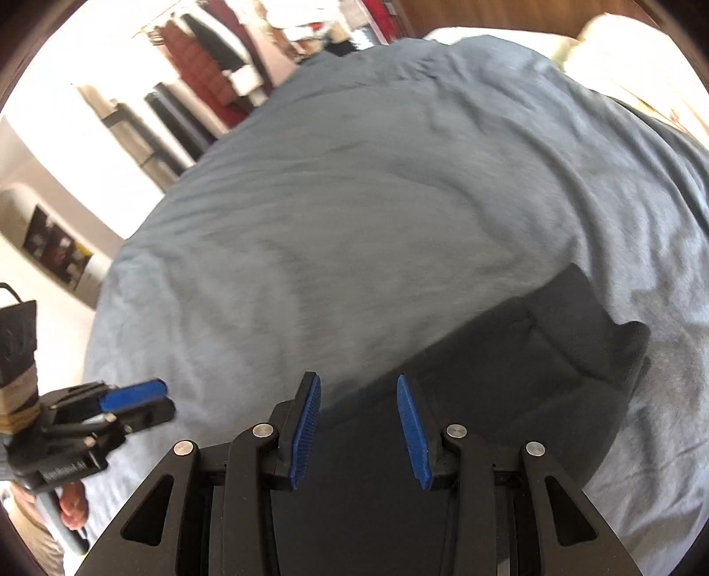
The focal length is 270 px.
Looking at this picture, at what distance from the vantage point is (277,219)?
348 millimetres

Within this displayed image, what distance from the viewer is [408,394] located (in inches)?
3.96

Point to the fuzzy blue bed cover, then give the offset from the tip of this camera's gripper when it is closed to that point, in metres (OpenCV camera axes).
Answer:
(377, 213), offset (0.018, -0.130, 0.143)

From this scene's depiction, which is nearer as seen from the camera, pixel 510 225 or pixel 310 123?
pixel 510 225

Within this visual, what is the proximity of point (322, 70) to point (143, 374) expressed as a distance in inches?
41.86

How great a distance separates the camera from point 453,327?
0.184 m

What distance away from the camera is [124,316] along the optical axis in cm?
49.8

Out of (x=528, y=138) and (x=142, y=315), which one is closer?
(x=528, y=138)

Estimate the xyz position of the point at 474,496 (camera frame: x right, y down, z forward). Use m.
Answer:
(0.028, 0.046, 0.050)

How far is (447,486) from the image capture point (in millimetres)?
62

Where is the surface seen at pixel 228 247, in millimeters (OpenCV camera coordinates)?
(-191, -84, 369)

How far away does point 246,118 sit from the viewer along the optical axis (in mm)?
873

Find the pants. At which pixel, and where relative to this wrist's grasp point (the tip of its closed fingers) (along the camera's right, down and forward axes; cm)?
(510,399), offset (8.6, 1.8, 0.5)

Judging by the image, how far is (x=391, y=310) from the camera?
0.212 metres

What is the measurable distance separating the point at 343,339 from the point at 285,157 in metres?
0.404

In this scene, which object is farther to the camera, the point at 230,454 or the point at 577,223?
the point at 577,223

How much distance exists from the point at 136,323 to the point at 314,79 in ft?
3.010

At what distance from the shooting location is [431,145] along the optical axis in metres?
0.285

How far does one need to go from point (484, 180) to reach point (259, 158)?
493 mm
